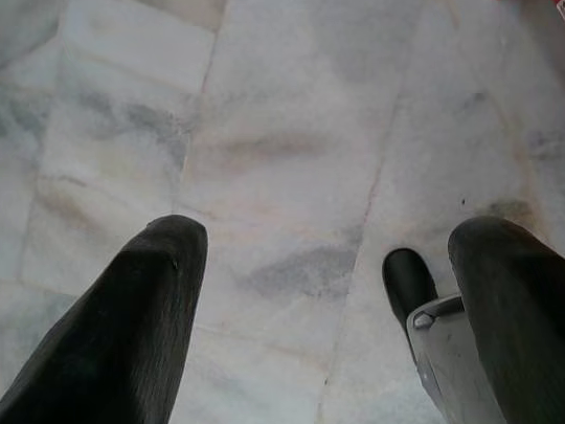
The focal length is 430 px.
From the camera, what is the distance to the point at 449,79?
64.9 cm

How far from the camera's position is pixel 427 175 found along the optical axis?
2.135 ft

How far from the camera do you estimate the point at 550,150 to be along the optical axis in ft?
2.027

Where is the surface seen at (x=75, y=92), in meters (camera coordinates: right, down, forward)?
(-0.373, -0.215, 0.785)

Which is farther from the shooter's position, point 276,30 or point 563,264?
point 276,30

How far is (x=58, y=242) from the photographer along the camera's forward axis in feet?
2.563

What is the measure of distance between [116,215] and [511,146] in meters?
0.656

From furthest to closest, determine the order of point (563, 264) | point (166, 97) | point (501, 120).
point (166, 97) > point (501, 120) > point (563, 264)

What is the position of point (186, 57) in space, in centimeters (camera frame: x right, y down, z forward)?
(-16.3, -26.5, 73.8)

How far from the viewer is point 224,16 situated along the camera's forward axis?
72.7 centimetres

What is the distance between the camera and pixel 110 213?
76.0cm

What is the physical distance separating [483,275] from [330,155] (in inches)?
23.90

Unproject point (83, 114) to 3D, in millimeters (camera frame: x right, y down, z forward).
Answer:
(-357, -174, 779)

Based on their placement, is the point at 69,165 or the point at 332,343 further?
the point at 69,165

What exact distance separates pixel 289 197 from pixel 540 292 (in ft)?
2.056

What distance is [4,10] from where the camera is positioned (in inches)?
32.89

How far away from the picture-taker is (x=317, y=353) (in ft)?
2.216

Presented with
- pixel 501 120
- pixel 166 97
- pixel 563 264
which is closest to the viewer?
pixel 563 264

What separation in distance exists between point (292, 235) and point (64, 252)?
0.417 metres

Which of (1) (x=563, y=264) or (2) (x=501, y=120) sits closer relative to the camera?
(1) (x=563, y=264)

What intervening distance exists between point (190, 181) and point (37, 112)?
0.334 m

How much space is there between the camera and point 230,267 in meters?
0.709

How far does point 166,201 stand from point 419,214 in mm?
417
